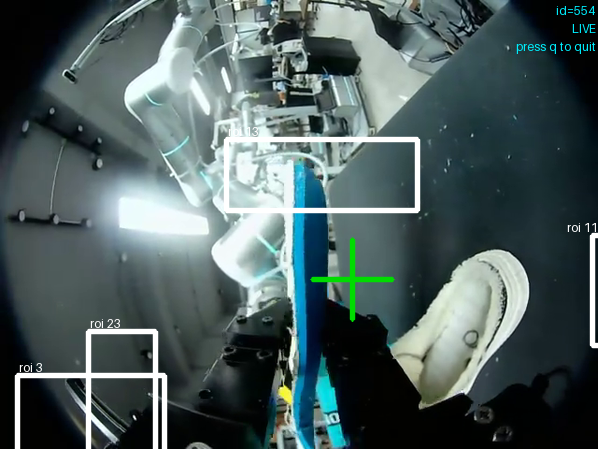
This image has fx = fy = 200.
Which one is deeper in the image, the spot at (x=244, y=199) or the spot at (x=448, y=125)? the spot at (x=244, y=199)
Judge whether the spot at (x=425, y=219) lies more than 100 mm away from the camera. yes
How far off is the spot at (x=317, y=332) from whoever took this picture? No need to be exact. approx. 73 mm
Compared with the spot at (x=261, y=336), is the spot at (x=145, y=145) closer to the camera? no
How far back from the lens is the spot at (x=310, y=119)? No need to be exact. approx. 2177 mm
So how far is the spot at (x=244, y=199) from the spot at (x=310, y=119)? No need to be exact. approx. 2196 mm
